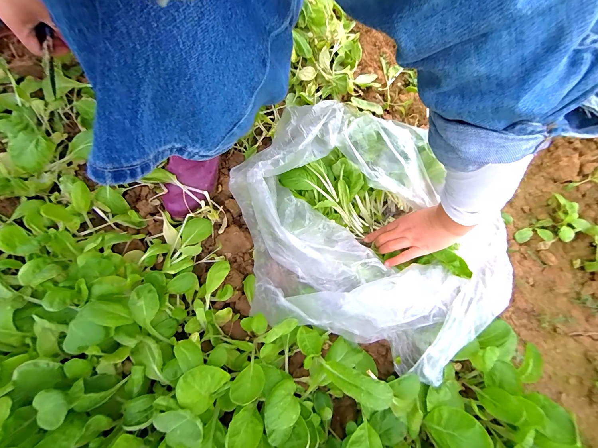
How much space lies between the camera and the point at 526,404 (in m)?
0.388

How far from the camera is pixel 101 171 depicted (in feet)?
0.493

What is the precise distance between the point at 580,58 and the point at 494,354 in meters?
0.368

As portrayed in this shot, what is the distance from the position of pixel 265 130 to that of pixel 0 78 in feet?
2.030

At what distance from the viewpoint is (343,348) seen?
0.413 metres

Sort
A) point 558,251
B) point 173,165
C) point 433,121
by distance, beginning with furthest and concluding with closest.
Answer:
point 558,251, point 173,165, point 433,121

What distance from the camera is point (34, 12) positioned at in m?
0.364

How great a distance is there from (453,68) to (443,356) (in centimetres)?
36.8

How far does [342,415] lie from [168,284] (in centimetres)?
36.5

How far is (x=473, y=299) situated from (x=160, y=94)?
43.1 cm

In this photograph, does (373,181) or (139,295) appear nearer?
(139,295)

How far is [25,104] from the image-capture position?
53.6 centimetres

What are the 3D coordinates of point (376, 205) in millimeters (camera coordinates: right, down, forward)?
(149, -37, 515)

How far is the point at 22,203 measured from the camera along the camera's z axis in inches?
19.49

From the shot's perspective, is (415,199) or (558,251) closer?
(415,199)

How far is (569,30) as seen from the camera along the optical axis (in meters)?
0.147

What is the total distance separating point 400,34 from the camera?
0.531ft

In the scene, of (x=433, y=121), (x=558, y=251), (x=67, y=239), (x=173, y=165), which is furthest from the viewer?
(x=558, y=251)

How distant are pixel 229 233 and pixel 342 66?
1.492 feet

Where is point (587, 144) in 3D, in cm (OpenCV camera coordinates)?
(65.1, -18.0, 60.5)

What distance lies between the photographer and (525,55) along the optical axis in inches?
6.24

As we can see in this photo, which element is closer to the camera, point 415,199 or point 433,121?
point 433,121

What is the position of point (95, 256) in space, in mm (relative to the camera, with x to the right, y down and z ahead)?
(-302, 47, 398)
